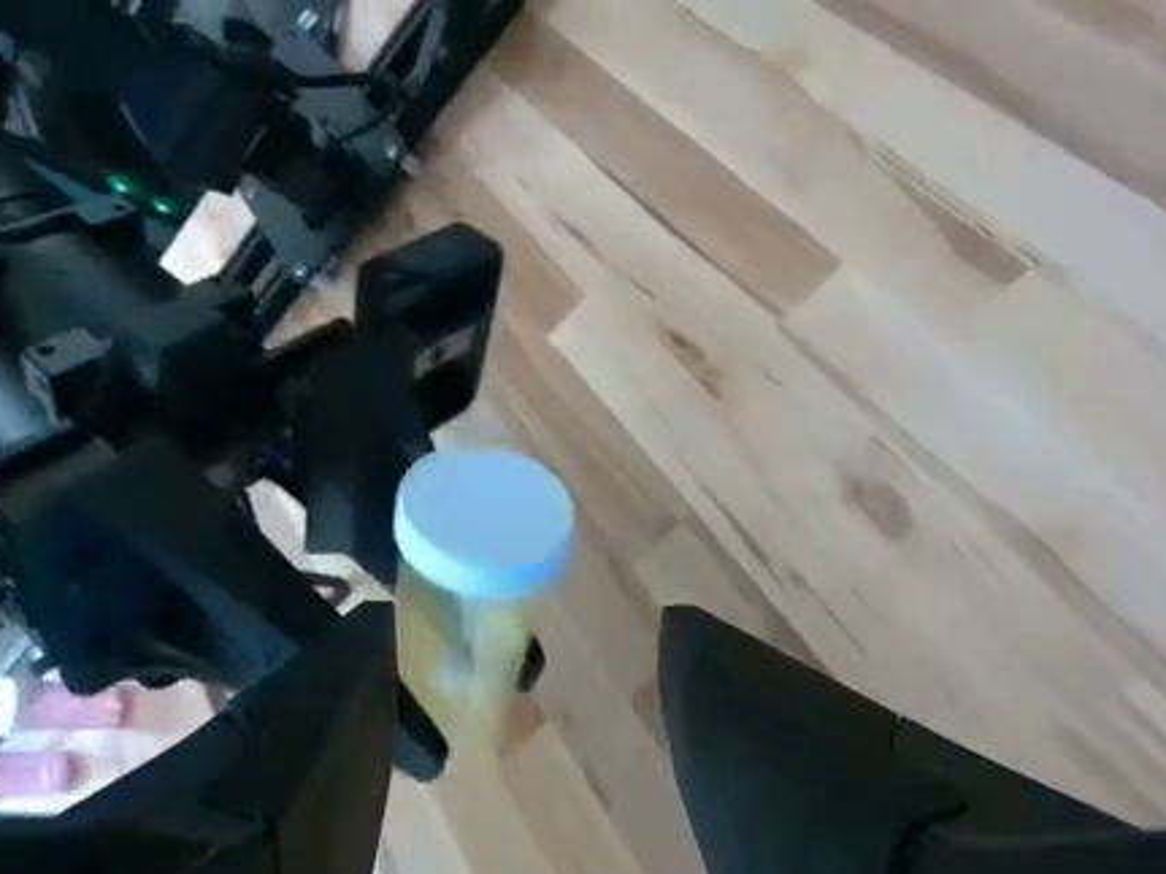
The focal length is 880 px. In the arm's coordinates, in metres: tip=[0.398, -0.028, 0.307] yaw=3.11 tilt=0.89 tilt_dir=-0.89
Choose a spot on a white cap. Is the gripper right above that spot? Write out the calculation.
White cap: pixel (488, 515)
Where the gripper would land: (998, 714)
Offset right in the picture ≈ -0.015 m
Offset up in the picture ≈ 0.022 m
Picture right, in the arm's axes = (cos(yaw), sin(yaw)) = (cos(3.11), sin(3.11)) = (-1.000, 0.032)
Picture up, in the arm's axes = (-sin(yaw), cos(yaw)) = (-0.032, -1.000)
Move = offset right · picture right + offset up · picture up = -0.015 · (-1.000, 0.032) + 0.022 · (-0.032, -1.000) = (0.014, -0.022) m
Target = tip + move = (0.398, -0.028) + (0.014, -0.022) = (0.412, -0.050) m
Distance to move = √(0.014² + (-0.022)²) = 0.026 m
Lined up (within 0.02 m)? 0.026 ≥ 0.02, so no
